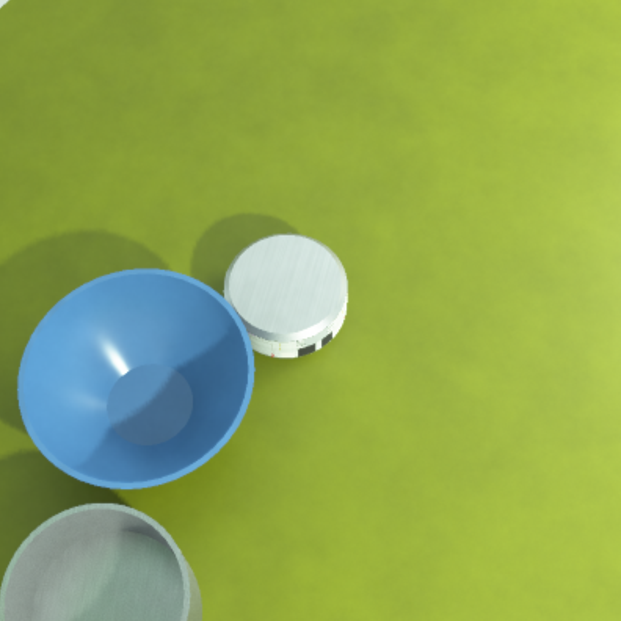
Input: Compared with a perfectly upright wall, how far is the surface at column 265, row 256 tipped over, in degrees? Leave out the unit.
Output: 90
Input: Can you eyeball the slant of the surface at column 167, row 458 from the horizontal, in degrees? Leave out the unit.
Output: 47
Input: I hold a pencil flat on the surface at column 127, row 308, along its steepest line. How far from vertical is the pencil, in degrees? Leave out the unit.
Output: 37
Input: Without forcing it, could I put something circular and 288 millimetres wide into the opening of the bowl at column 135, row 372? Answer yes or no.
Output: No
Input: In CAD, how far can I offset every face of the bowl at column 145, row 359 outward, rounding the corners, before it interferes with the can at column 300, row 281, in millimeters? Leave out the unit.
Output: 13
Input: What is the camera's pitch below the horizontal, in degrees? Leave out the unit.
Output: 63
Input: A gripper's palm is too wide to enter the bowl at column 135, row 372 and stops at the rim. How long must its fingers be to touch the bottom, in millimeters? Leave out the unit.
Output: 54
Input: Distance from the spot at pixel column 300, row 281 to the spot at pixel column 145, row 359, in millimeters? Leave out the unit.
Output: 122
